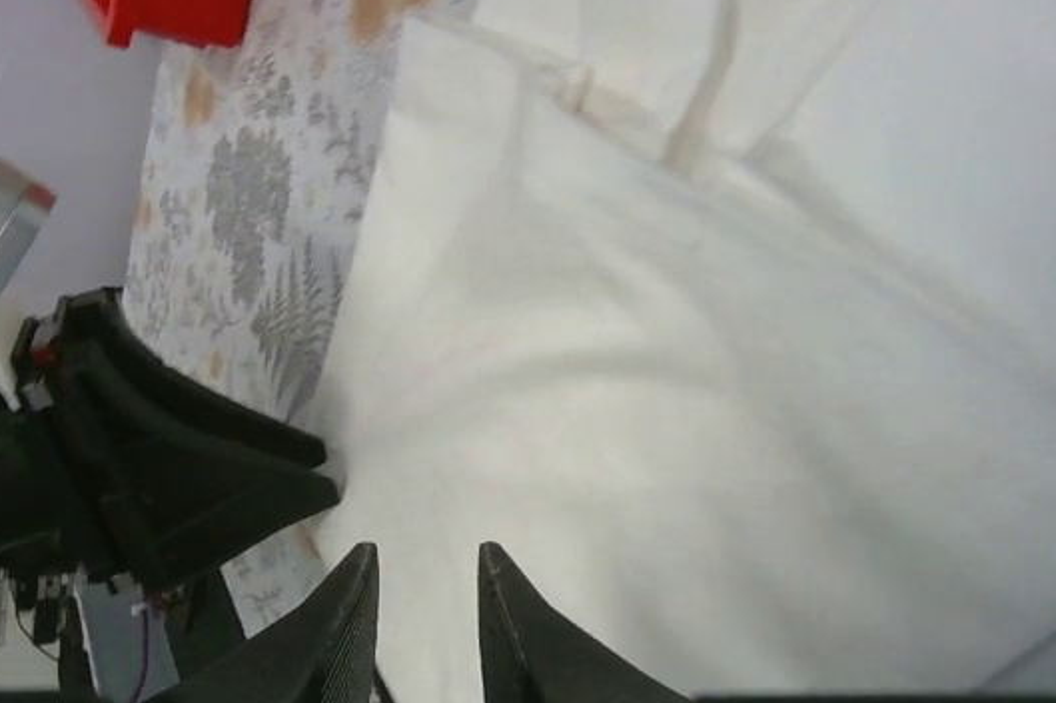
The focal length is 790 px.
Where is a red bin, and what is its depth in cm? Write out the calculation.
Location: (196, 6)
Endpoints: (92, 7), (248, 7)
Size in the image = 248 - 92 = 156 px
Physical size ≈ 9.8 cm
Depth = focal length * physical size / size in the image = 790 * 9.8 / 156 = 49.6 cm
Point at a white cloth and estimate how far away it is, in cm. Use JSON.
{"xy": [767, 446], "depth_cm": 18.0}
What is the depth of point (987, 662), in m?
0.14
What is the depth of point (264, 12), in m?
0.45
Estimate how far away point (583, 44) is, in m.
0.23
